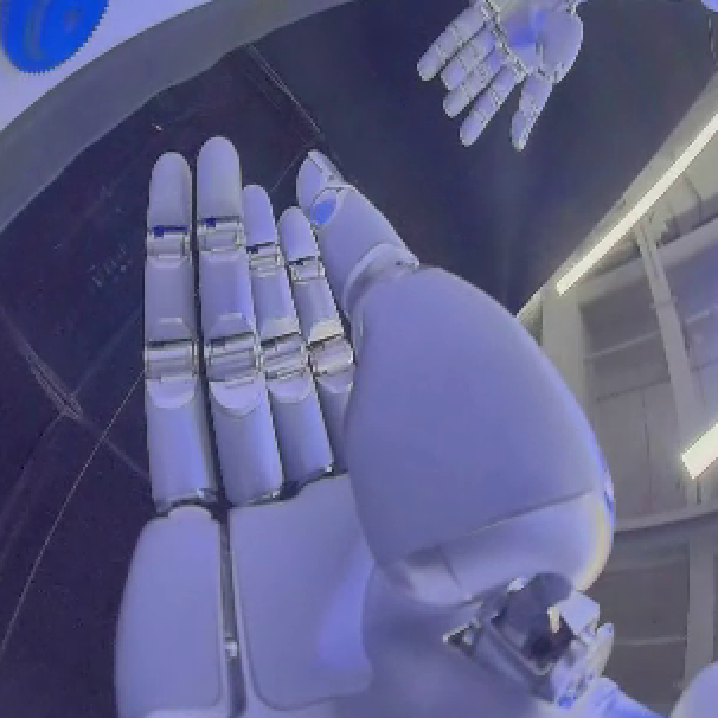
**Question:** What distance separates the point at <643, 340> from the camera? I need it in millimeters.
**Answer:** 1929 mm

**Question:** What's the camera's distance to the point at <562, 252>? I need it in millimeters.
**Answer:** 1037 mm

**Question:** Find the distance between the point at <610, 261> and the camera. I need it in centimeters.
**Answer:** 204.3 cm

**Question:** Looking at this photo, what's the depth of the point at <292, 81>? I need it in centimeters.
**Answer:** 80.1 cm

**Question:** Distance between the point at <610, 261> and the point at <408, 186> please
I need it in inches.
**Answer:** 86.1 in

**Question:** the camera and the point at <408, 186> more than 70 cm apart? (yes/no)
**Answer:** yes

